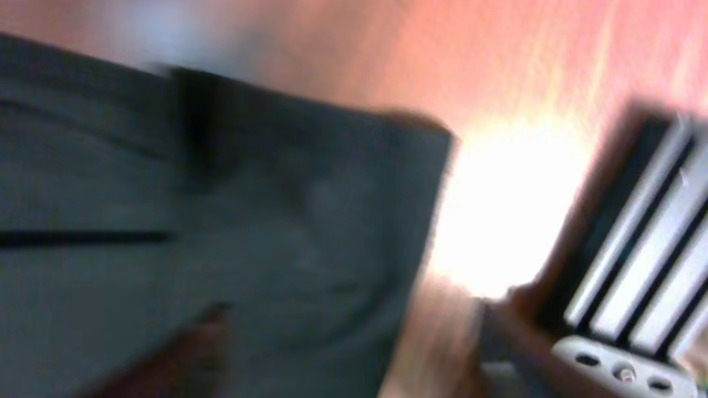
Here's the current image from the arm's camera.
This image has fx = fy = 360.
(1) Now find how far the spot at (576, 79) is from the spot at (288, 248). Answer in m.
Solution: 0.157
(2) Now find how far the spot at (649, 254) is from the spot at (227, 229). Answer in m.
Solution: 0.197
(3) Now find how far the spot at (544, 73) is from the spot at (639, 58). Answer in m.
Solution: 0.040
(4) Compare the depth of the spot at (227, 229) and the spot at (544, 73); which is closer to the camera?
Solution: spot at (544, 73)
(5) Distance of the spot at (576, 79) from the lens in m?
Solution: 0.157
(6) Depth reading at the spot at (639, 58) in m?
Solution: 0.153
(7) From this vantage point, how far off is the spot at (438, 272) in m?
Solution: 0.185
